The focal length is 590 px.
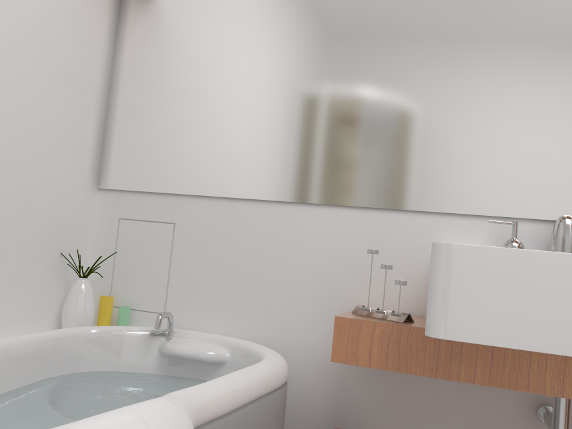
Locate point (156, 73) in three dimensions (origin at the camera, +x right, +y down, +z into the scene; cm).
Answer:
(-49, -54, 222)

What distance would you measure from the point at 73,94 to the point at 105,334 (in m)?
0.85

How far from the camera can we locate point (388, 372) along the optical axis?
6.19ft

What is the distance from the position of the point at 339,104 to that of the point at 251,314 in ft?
2.57

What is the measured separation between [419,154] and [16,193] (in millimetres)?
1293

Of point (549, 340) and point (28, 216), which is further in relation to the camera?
point (28, 216)

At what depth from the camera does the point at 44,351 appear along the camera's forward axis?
165cm

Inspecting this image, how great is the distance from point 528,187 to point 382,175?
444mm

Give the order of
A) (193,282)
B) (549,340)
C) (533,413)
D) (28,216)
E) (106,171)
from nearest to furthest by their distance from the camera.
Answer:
1. (549,340)
2. (533,413)
3. (28,216)
4. (193,282)
5. (106,171)

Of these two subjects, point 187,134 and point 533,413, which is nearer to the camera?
point 533,413

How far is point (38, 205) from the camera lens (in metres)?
1.93

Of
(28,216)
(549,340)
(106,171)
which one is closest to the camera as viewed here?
(549,340)

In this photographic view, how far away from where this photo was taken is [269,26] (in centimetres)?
211

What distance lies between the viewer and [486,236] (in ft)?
6.04

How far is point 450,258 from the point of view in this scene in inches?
52.8

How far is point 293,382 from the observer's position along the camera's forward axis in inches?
77.5

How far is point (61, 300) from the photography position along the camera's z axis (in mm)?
2087

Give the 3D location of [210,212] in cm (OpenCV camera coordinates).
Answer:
(-27, -1, 211)

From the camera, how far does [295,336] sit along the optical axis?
6.50 feet

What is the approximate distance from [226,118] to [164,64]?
34 centimetres

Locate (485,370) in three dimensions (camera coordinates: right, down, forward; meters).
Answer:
(0.50, 0.39, 1.47)

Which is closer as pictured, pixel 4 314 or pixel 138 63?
pixel 4 314

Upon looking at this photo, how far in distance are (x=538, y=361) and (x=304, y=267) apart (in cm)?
80
